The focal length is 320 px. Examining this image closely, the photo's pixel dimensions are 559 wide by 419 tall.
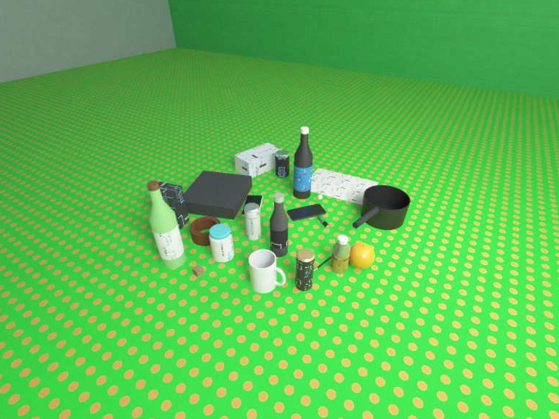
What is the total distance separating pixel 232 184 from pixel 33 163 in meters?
1.091

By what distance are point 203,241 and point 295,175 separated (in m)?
0.456

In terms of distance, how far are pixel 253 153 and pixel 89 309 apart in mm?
914

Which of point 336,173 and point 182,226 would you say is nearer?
point 182,226

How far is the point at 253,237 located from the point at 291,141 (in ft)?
2.811

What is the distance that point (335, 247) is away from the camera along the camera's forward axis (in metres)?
0.958

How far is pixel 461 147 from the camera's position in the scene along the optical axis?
1.743 metres

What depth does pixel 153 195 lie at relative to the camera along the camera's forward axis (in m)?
0.884

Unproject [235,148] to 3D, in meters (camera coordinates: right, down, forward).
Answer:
(-0.241, -0.337, 1.739)

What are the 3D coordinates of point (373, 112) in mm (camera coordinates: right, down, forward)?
(658, -680, 2195)

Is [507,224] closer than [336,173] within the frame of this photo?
Yes

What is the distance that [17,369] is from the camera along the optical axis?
76.6 centimetres

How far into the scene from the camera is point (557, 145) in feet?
5.751

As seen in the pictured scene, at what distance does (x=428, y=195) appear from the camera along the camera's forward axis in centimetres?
135.7

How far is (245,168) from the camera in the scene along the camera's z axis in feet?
4.808

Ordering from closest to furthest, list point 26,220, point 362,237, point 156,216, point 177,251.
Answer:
point 156,216
point 177,251
point 362,237
point 26,220

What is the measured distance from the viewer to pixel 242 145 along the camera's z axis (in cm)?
176.8
